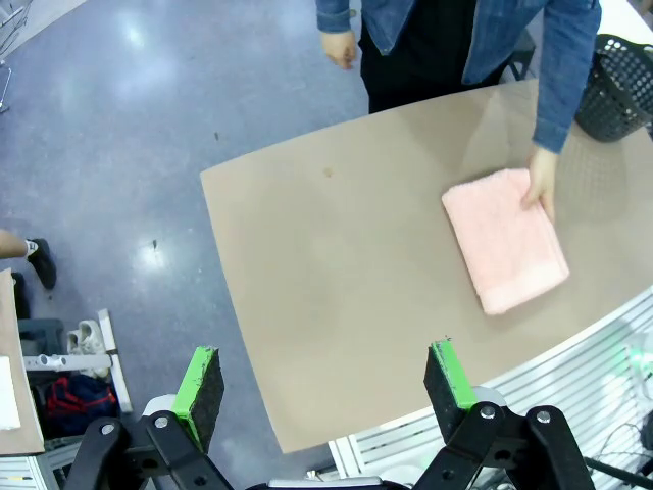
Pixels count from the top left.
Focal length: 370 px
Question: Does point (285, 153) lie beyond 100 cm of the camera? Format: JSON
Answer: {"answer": false}

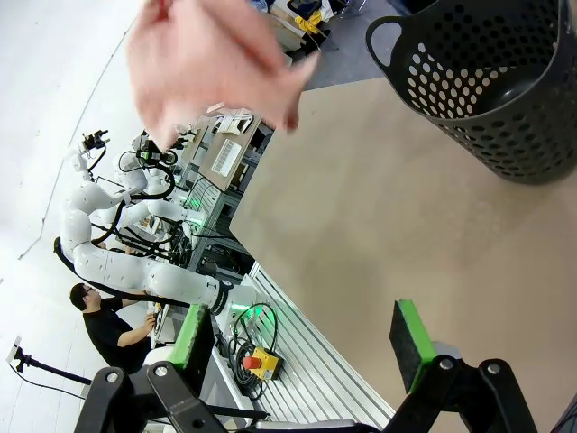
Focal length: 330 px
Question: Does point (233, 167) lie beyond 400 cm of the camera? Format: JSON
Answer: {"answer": false}

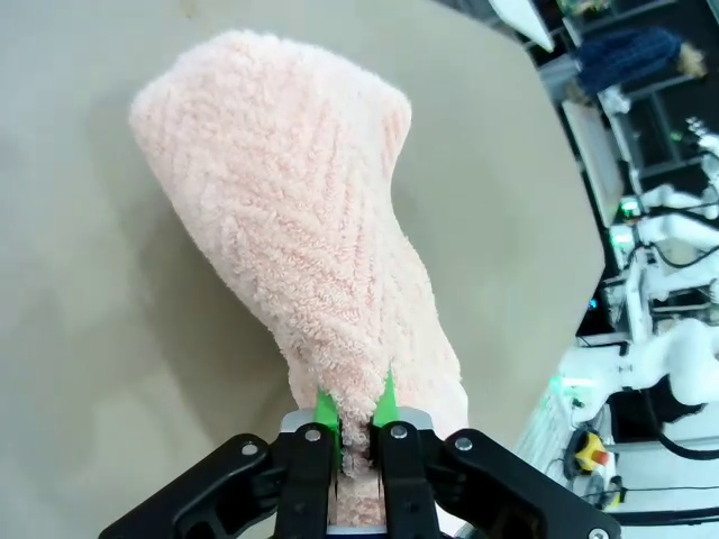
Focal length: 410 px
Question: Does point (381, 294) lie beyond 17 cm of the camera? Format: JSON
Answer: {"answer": false}

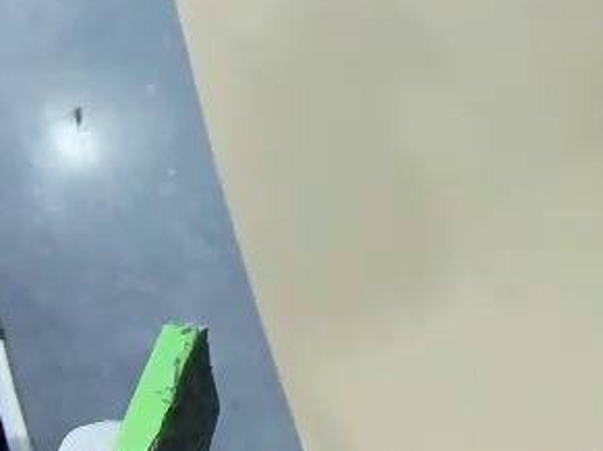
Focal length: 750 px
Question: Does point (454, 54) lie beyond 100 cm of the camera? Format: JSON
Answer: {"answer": false}

